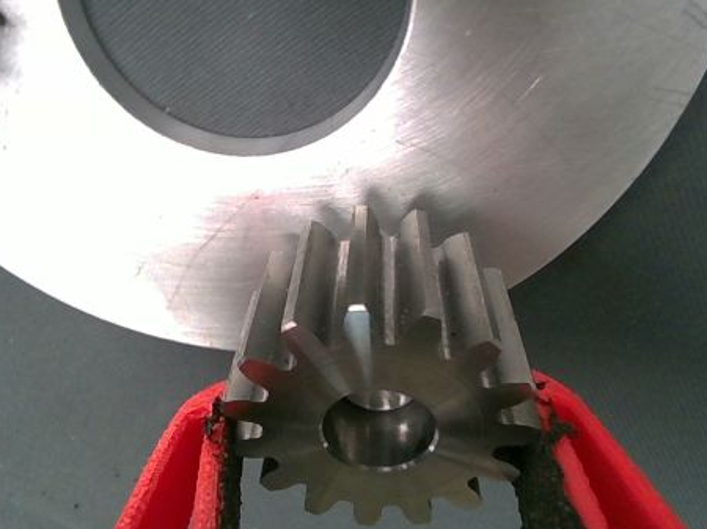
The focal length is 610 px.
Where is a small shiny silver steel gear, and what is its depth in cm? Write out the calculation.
Location: (380, 379)
Endpoints: (225, 413), (518, 328)
Size in the image = √((518 − 225)² + (413 − 328)²) = 305 px
Actual size ≈ 4.1 cm
Depth = focal length × actual size / size in the image = 610 × 4.1 / 305 = 8.2 cm
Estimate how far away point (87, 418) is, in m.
0.147
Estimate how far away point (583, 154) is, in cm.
9.5
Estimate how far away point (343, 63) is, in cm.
9.2
